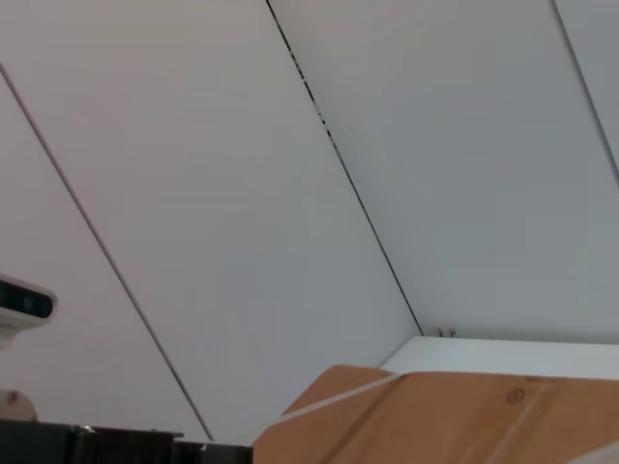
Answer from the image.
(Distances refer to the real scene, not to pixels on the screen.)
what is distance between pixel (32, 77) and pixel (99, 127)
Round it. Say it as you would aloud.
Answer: Ten centimetres.
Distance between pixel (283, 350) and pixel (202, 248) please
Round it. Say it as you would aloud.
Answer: Twenty-one centimetres.
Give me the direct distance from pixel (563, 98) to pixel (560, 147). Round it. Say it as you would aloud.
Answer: Six centimetres.
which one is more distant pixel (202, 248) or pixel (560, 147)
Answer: Pixel (202, 248).
